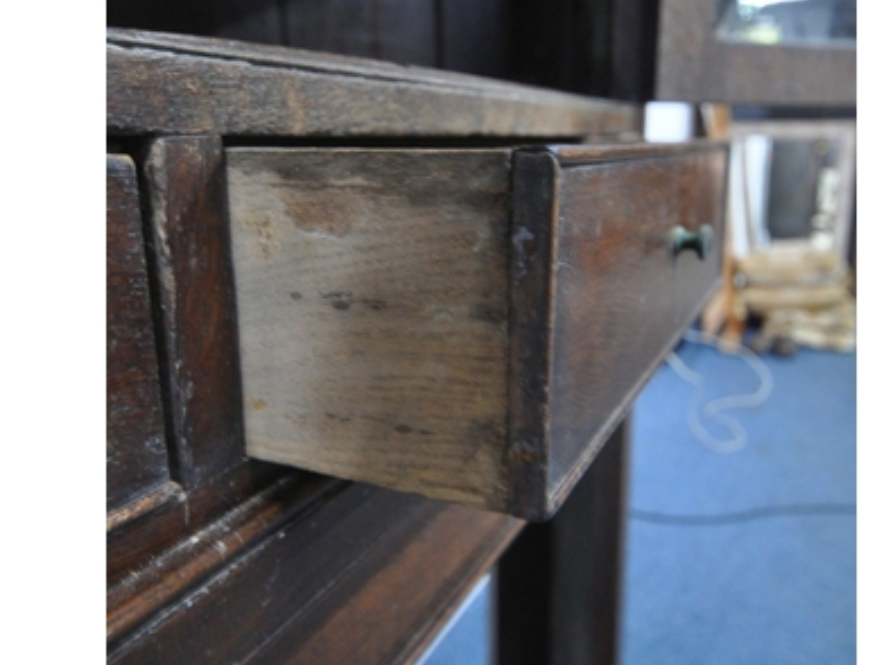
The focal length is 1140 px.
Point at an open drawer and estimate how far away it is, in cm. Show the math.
Position in the image: (462, 306)
Opposite edges: (240, 342), (719, 265)
Apparent span = √((719 − 240)² + (342 − 265)²) = 485 px
True span ≈ 23.0 cm
Depth = focal length × true span ÷ apparent span = 1140 × 23.0 ÷ 485 = 54.1 cm
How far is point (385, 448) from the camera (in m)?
0.56
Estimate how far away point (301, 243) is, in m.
0.55
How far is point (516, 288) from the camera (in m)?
0.51
